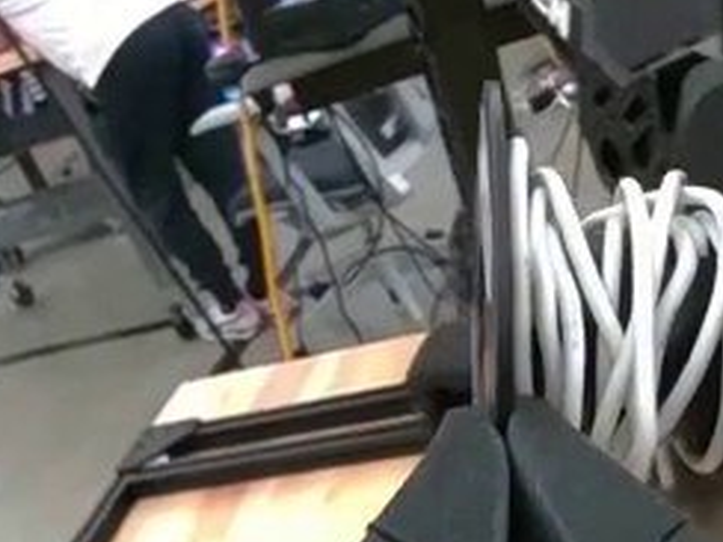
Distance, point (x=454, y=4) to point (x=105, y=294) (feet)?
It's about 11.0 feet.
Distance, point (x=1, y=105) to point (x=454, y=69) (feet)?
It's about 10.3 feet.
Distance, point (x=567, y=499) to point (x=1, y=119) (feet)?
It's about 11.7 feet.
